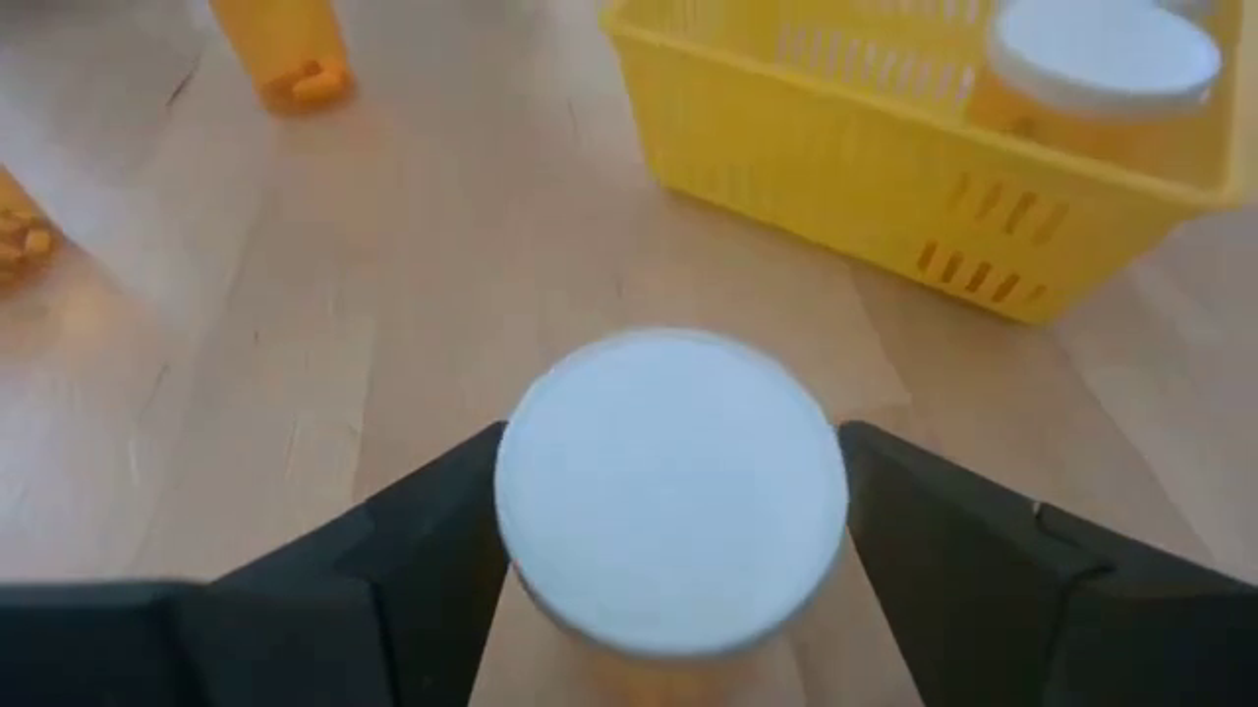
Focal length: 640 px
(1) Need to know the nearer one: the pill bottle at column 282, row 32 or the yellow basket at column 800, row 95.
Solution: Looks like the yellow basket.
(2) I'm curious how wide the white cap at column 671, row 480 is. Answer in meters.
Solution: Maybe 0.044 meters.
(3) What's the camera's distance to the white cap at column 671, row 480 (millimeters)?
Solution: Approximately 81 millimeters.
